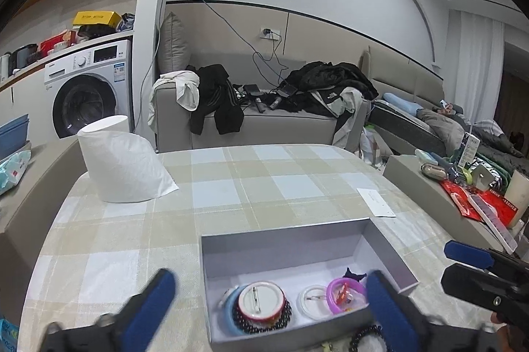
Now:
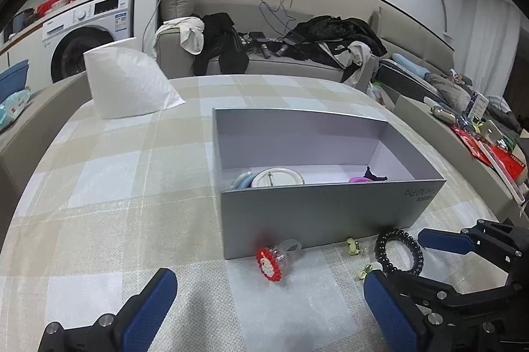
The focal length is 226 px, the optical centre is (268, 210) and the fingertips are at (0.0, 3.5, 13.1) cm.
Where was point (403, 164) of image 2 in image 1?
[381, 260]
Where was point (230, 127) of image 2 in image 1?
[216, 249]
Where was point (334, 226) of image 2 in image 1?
[309, 339]
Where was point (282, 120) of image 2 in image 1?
[265, 236]
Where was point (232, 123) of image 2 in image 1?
[218, 246]
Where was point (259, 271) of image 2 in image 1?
out of view
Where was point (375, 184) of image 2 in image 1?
[345, 313]
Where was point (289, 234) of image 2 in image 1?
[269, 349]
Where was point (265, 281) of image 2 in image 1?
out of view
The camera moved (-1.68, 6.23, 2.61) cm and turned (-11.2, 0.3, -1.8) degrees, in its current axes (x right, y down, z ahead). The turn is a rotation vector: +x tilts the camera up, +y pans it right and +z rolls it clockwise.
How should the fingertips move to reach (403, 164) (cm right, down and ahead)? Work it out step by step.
In image 1: (381, 260)
Lens distortion: too large to triangulate
Estimated depth ≈ 19.5 cm
Right of the camera ≈ 13.6 cm
Down from the camera ≈ -4.6 cm
Offset = (right, down, depth) - fingertips = (13.6, -4.6, 19.5) - (0.0, 3.5, 13.1) = (13.6, -8.1, 6.4) cm
Between the fingers? no
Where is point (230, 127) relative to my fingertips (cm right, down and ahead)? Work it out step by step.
In image 1: (216, 249)
Lens distortion: too large to triangulate
Estimated depth ≈ 17.5 cm
Right of the camera ≈ -3.2 cm
Down from the camera ≈ -6.9 cm
Offset = (right, down, depth) - fingertips = (-3.2, -6.9, 17.5) - (0.0, 3.5, 13.1) = (-3.2, -10.4, 4.4) cm
Between the fingers? no
